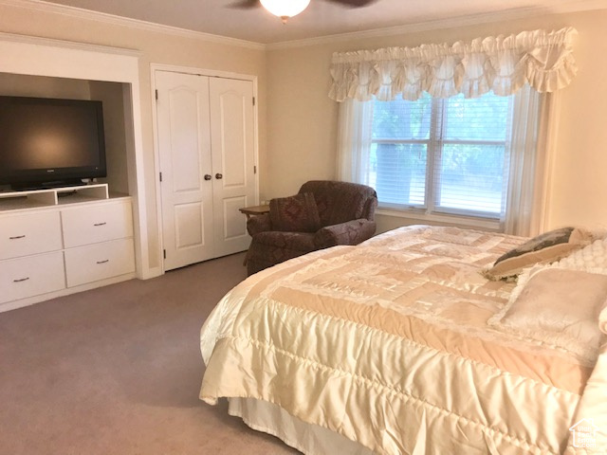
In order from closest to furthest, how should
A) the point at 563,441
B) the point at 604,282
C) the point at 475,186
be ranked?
the point at 563,441, the point at 604,282, the point at 475,186

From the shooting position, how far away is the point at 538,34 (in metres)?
3.84

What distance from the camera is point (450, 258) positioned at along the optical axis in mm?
2764

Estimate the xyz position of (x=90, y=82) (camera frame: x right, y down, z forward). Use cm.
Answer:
(-214, -145, 492)

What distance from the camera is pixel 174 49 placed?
15.8 ft

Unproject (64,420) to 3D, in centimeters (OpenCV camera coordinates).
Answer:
(-121, 98, 250)

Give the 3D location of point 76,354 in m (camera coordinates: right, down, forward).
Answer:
(-1.49, 0.84, 3.21)

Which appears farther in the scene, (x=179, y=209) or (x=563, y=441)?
(x=179, y=209)

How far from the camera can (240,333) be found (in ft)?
7.36

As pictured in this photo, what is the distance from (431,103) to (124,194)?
121 inches

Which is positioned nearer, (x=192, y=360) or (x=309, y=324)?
(x=309, y=324)

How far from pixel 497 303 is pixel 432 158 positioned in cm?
283

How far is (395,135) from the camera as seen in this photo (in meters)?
4.86

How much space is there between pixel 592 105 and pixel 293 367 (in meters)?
3.24

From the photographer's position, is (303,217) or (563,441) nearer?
(563,441)

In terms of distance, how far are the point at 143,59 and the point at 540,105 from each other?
3.50 meters

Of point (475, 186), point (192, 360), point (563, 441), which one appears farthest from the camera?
point (475, 186)

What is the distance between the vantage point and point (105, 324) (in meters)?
3.71

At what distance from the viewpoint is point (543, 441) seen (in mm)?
1486

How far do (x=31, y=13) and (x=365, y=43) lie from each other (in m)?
2.94

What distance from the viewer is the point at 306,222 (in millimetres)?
4887

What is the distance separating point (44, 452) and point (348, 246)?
191 centimetres

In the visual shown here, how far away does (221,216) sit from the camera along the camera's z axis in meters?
5.56
